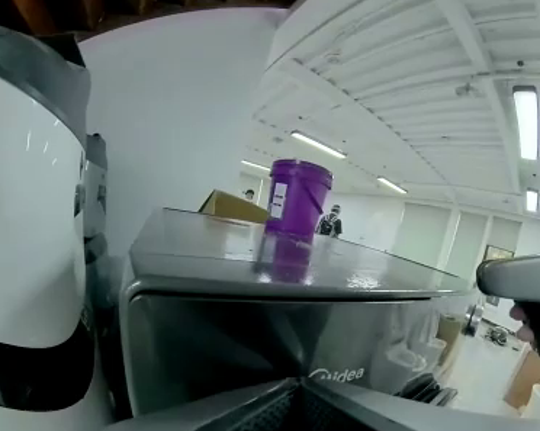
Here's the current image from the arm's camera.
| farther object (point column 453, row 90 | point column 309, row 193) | point column 453, row 90 |
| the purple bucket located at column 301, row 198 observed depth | 53.1 centimetres |
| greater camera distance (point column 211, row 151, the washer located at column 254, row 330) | point column 211, row 151 |
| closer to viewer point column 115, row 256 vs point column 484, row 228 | point column 115, row 256 |
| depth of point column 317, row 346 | 9.9 centimetres |
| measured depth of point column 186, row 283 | 7.8 centimetres |
